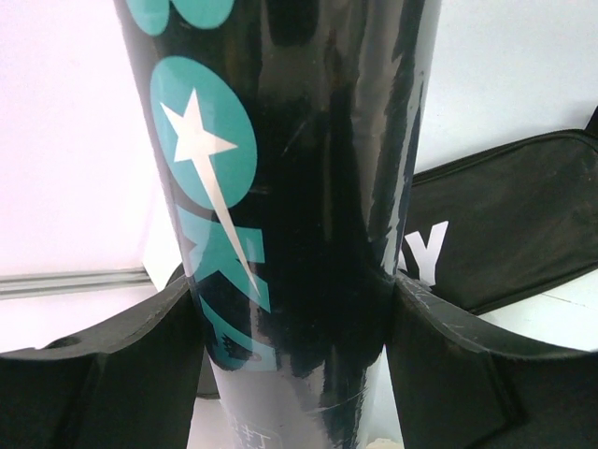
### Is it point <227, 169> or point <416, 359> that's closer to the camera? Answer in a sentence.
When point <227, 169> and point <416, 359> are compared by distance to the camera, the closer is point <227, 169>.

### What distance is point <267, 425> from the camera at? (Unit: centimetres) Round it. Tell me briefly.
Point <267, 425> appears at a camera distance of 12 centimeters.

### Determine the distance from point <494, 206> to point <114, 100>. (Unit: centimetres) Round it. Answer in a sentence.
The direct distance between point <494, 206> and point <114, 100> works out to 61 centimeters.

